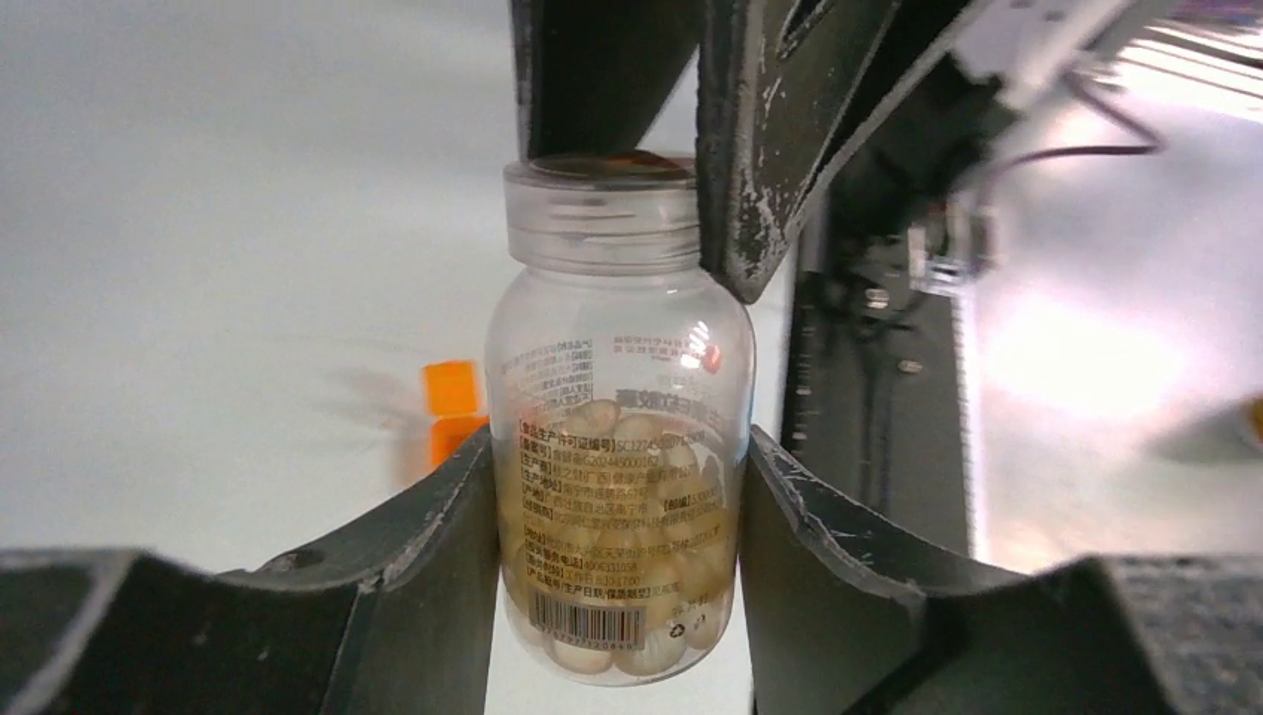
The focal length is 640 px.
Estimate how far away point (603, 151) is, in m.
0.125
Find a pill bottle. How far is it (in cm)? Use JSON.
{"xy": [620, 335], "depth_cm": 10.3}
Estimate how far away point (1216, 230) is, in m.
0.566
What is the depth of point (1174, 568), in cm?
3.3
